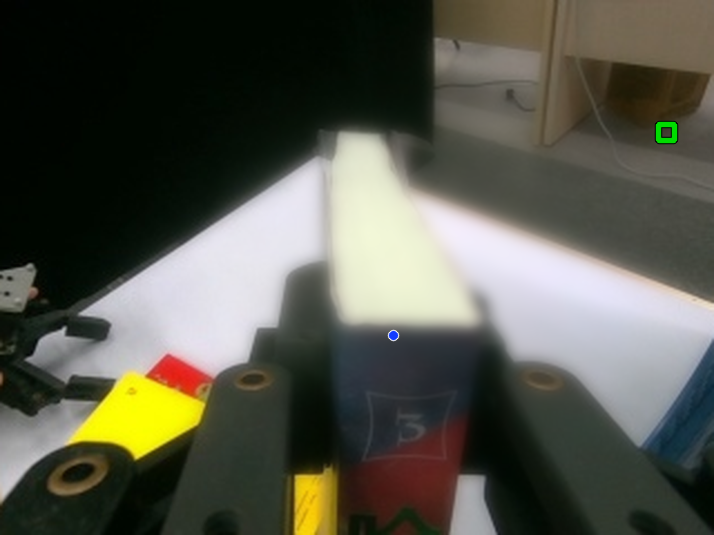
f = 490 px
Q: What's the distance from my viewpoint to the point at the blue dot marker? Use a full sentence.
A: Looking through the camera, the point at the blue dot marker is about 0.06 m away.
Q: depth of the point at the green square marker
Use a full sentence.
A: Seen from the camera, the point at the green square marker lies at a depth of 1.70 m.
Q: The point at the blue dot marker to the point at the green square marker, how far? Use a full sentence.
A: The vector from the point at the blue dot marker to the point at the green square marker has a length of 1.99 m.
